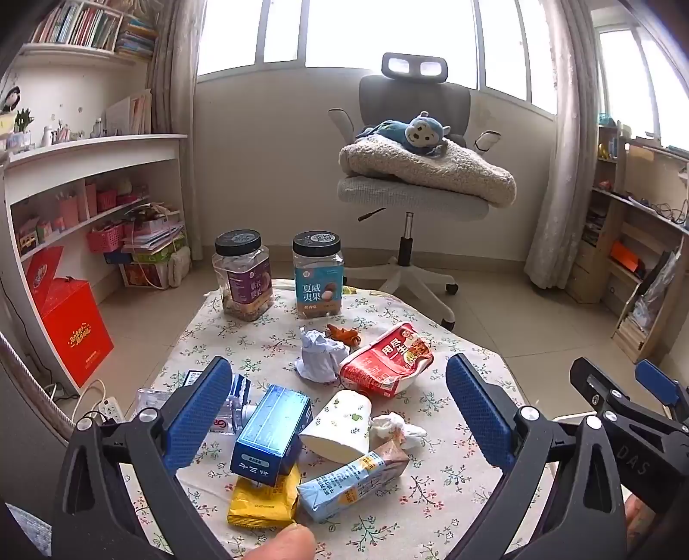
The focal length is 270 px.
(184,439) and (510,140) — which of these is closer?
(184,439)

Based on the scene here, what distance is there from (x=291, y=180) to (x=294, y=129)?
271 mm

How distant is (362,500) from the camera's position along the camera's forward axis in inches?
8.92

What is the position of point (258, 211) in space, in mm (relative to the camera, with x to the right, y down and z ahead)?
(-426, -390, 1327)

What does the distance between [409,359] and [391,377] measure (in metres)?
0.05

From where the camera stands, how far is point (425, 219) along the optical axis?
4.454 feet

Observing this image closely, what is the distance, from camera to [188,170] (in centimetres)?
111.8

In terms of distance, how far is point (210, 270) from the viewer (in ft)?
4.38

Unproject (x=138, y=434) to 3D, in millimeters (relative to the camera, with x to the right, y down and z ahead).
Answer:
(-60, 45, 53)

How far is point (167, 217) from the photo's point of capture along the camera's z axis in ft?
3.56

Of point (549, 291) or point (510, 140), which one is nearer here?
point (510, 140)

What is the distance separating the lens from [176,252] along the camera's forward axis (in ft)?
3.76

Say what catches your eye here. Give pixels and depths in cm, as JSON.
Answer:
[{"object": "blue rectangular cardboard box", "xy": [271, 436], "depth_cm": 25.4}]

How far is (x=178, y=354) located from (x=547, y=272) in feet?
5.46

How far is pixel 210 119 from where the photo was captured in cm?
107.6

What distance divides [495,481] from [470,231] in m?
1.40

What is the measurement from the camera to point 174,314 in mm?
974

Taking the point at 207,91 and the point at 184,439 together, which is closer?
the point at 184,439
